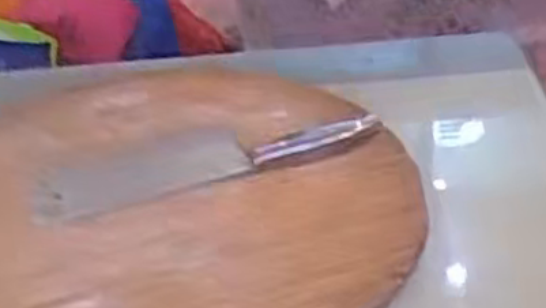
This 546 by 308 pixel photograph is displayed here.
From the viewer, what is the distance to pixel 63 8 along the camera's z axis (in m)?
1.718

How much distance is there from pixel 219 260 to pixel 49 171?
8.15 inches

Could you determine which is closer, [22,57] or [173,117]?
[173,117]

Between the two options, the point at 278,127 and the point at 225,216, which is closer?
the point at 225,216

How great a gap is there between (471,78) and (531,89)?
0.065 m

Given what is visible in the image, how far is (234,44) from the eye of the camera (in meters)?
1.911

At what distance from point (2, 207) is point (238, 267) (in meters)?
0.214

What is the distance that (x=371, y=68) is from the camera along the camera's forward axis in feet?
3.357

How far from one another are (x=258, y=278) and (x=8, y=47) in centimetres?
88.6

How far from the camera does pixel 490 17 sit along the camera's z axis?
1.460 meters

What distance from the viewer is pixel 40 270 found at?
2.486ft

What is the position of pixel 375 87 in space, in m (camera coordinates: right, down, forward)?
(0.105, -0.068, 1.032)

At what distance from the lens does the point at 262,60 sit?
1.024 meters

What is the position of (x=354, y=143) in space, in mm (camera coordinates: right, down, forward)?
(71, -9, 873)

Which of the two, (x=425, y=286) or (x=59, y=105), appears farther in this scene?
(x=59, y=105)

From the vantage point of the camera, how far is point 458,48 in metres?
1.013

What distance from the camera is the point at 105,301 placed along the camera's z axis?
728mm

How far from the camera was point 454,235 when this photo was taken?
817 millimetres

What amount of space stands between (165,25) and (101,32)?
0.107 metres

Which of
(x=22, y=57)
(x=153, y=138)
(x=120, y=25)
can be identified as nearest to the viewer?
(x=153, y=138)

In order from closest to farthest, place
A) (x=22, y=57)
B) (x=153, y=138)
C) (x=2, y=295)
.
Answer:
(x=2, y=295) → (x=153, y=138) → (x=22, y=57)

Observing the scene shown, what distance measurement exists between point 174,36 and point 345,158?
0.930 m

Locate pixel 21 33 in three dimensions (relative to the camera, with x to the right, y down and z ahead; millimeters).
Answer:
(-393, -188, 1594)
